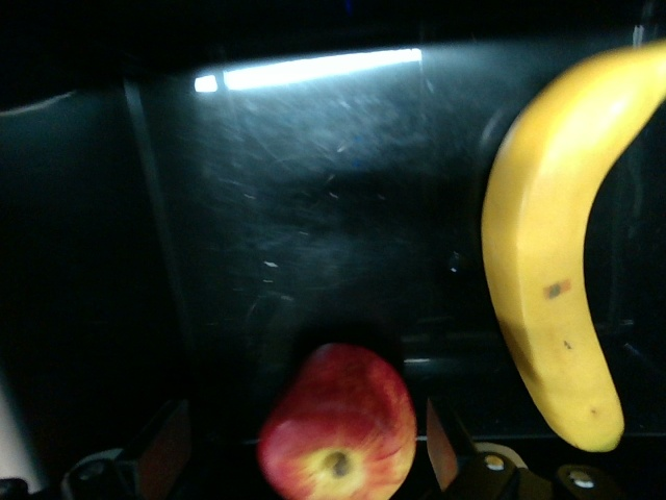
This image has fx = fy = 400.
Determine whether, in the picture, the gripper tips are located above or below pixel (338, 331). Below.
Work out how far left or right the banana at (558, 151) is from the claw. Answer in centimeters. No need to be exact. Right: 9 centimeters.
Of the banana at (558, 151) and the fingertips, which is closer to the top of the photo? The banana at (558, 151).
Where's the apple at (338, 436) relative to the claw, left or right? Right.
